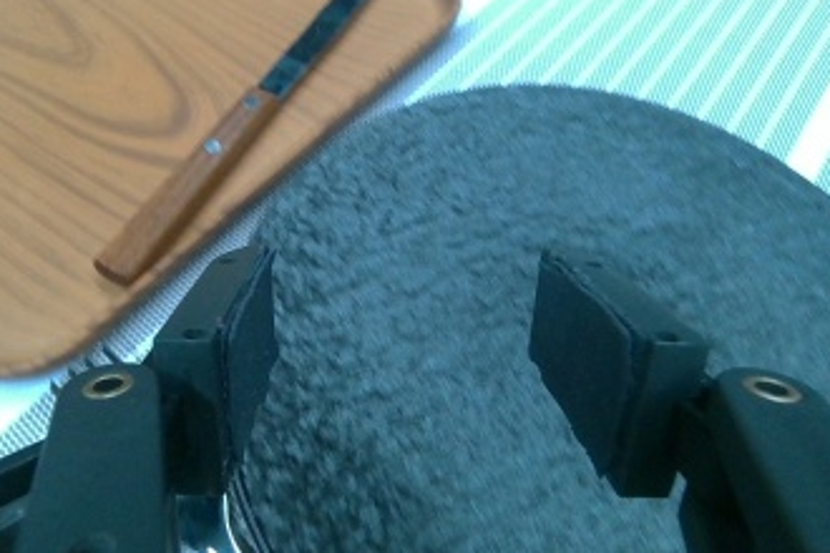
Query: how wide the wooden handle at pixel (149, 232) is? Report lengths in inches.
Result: about 0.6 in
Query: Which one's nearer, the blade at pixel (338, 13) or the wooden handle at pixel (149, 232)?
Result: the wooden handle
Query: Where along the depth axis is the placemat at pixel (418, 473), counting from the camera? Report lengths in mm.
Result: about 148 mm
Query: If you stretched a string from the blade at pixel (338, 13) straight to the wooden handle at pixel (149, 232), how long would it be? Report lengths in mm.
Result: about 142 mm
